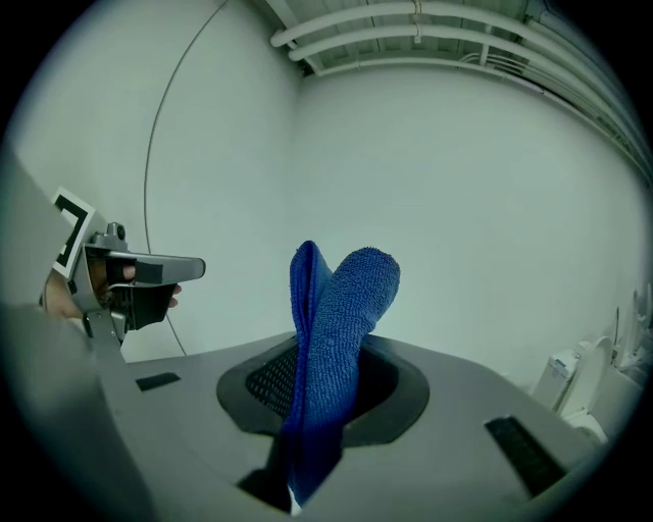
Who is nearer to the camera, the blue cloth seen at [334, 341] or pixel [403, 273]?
The blue cloth seen at [334, 341].
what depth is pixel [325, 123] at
81.7 cm.
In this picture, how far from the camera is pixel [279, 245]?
94.8 cm.
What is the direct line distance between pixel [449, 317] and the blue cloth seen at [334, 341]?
87.4 cm.
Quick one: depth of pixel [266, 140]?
72.8 cm.
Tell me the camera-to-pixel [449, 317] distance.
63.7 cm.
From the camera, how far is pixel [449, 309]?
63.6 cm.
